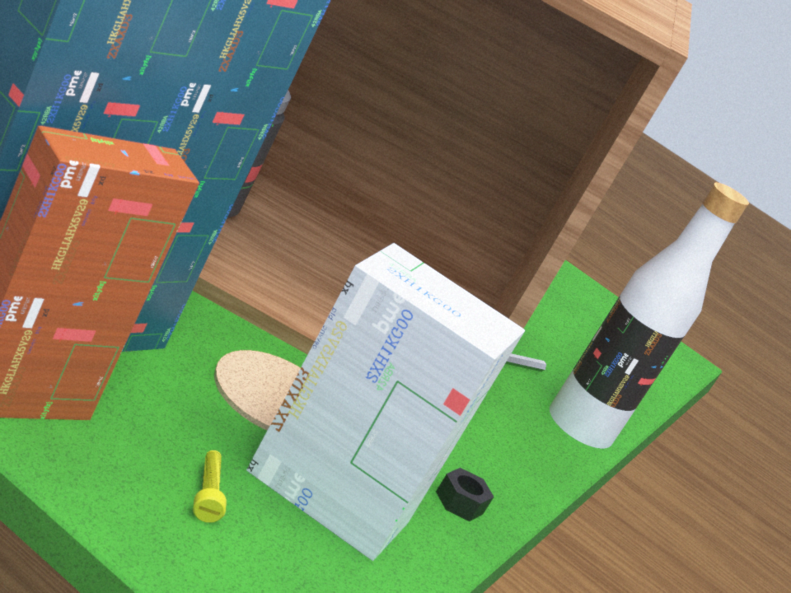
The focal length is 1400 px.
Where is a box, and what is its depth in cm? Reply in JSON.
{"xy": [80, 264], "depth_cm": 77.8}
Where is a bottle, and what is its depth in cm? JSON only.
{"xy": [644, 326], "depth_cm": 108.9}
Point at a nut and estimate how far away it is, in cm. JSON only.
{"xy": [464, 494], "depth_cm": 95.2}
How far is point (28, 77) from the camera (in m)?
0.74
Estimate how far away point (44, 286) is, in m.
0.78
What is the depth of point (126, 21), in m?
0.76
